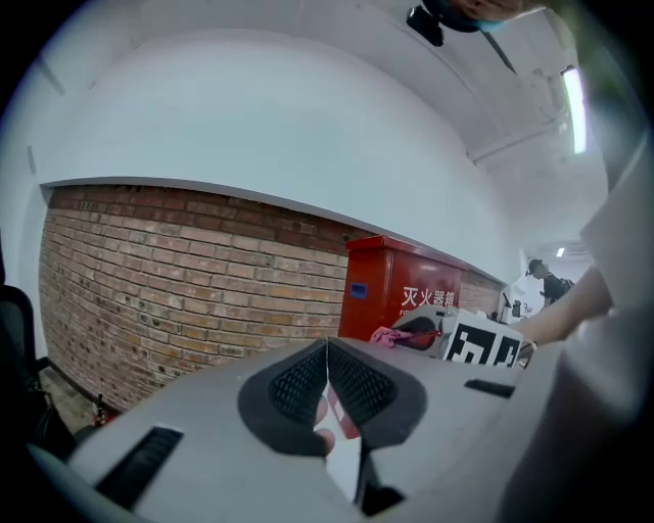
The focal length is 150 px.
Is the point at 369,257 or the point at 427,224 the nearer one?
the point at 369,257

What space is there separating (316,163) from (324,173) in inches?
2.05

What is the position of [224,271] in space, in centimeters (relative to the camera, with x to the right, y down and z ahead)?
(-41.5, 3.6, 56.7)

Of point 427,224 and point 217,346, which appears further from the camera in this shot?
point 427,224

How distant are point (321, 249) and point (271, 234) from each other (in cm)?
23.5

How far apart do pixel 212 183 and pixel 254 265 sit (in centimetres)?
35.5

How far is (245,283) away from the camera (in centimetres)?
59.4

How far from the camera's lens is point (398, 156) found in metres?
0.744

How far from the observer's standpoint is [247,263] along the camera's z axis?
0.601 m

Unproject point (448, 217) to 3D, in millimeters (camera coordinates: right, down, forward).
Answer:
(861, -319, 896)

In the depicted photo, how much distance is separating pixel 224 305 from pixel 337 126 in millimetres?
981

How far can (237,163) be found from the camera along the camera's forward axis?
0.468 m

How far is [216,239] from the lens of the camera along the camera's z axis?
55.8cm

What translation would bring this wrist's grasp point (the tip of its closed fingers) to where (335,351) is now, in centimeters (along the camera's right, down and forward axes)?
(-0.1, 0.8, -1.3)

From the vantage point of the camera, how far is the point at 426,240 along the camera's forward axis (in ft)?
2.584

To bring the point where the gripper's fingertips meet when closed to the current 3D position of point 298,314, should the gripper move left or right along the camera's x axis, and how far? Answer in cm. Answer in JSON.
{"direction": "left", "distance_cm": 12.7}

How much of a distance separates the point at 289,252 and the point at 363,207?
0.377 meters

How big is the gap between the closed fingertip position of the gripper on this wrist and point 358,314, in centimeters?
28.5

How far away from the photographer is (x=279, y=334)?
630 millimetres

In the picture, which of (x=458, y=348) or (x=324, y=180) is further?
(x=324, y=180)

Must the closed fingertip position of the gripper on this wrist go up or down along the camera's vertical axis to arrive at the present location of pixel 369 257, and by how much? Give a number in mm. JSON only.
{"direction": "up", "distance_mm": 64}

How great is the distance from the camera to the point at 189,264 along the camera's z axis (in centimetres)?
51.5

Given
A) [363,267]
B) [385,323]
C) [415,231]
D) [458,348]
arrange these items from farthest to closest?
[415,231] > [363,267] > [385,323] > [458,348]

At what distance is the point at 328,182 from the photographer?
58.8 cm

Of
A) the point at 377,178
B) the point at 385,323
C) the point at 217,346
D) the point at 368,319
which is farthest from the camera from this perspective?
the point at 377,178

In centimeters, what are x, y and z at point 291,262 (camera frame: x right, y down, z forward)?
(-14.8, -0.1, 66.4)

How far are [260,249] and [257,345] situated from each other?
0.419 m
